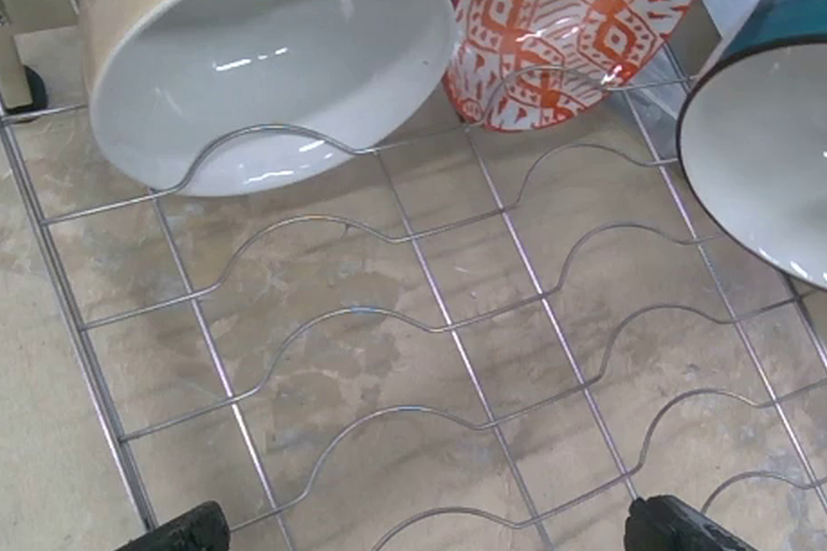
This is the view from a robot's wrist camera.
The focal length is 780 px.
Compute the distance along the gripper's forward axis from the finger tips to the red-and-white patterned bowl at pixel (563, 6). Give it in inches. The red-and-white patterned bowl at pixel (563, 6) is 10.4 in ahead.
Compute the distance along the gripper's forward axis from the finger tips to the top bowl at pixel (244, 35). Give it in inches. The top bowl at pixel (244, 35) is 7.0 in ahead.
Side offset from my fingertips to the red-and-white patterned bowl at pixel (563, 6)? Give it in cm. Looks like 4.3 cm to the right.
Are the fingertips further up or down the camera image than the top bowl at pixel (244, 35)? The fingertips are further down in the camera image.
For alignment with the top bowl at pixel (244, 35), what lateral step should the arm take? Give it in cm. For the top bowl at pixel (244, 35): 7.1 cm to the left.
